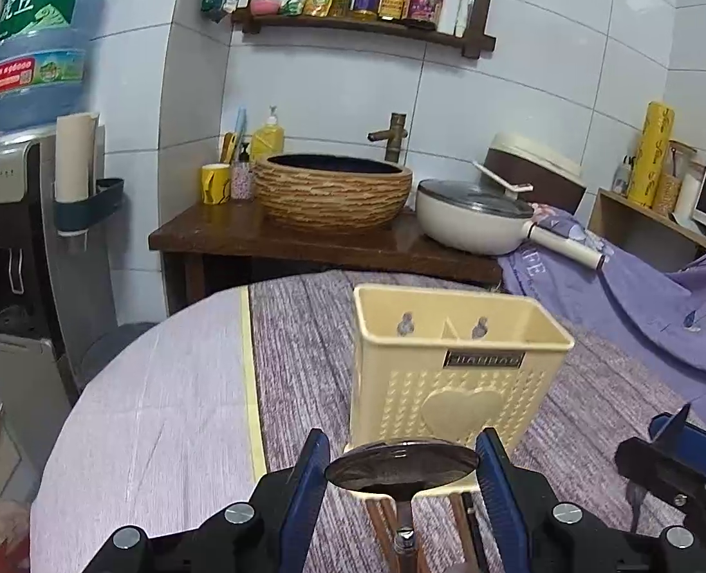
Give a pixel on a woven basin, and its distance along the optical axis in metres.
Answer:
(334, 194), 0.798 metres

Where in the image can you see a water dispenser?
[9, 255]

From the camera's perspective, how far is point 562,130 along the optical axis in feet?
3.63

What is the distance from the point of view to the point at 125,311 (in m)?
0.95

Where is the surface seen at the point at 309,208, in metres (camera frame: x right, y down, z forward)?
(-0.093, -0.165, 0.820)

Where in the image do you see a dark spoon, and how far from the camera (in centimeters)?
(402,472), 10.3 centimeters

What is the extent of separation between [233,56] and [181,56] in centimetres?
32.9

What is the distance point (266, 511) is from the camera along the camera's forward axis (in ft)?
0.25

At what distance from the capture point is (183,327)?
1.548 ft

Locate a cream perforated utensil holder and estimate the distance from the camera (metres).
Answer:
(460, 371), 0.228 metres

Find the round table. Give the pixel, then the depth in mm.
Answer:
(157, 435), 311 mm

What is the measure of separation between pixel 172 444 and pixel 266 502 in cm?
28.1

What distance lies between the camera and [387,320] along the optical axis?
0.28 metres

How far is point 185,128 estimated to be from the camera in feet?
2.94

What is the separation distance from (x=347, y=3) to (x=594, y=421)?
114.6cm

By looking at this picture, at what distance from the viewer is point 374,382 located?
22.7 cm

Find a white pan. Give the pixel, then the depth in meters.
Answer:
(476,217), 0.791 meters

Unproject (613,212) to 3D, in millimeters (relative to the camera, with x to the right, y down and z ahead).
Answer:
(902, -292, 1171)

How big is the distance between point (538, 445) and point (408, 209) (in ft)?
2.87

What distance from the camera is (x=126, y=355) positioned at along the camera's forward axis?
41.1 cm

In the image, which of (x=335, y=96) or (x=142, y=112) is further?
(x=335, y=96)

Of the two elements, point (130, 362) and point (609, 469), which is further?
point (130, 362)

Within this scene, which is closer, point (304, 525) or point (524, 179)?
point (304, 525)
